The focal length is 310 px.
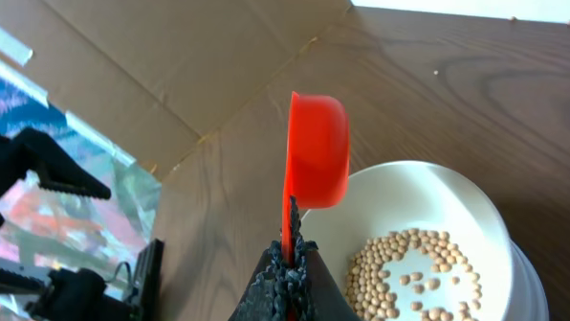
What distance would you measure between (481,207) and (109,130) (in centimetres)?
99.5

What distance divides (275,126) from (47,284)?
0.488 m

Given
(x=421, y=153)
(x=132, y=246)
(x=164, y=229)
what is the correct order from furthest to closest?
(x=132, y=246) → (x=164, y=229) → (x=421, y=153)

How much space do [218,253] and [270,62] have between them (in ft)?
1.974

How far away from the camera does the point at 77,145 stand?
93.5 centimetres

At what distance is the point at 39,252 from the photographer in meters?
1.083

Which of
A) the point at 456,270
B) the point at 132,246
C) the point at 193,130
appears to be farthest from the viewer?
the point at 132,246

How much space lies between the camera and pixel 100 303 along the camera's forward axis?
1.562 ft

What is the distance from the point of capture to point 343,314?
0.060 m

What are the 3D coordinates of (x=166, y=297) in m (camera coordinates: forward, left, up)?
(0.546, 0.210, -0.244)

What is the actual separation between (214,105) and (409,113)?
651 mm

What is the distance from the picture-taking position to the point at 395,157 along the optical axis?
408 millimetres

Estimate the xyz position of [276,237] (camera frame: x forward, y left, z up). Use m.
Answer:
(0.456, 0.012, -0.113)

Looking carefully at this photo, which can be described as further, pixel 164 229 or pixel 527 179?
pixel 164 229

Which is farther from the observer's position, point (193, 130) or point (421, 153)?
point (193, 130)

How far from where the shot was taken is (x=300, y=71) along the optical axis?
2.716 ft

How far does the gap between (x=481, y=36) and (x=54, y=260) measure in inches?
55.65

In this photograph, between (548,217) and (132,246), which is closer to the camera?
(548,217)

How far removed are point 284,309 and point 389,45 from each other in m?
0.633

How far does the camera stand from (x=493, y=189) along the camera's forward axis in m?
0.298

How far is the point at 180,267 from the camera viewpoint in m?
0.583

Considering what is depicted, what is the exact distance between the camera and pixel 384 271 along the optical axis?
26.7 centimetres

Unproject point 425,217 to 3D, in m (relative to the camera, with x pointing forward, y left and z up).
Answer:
(0.268, -0.121, -0.049)
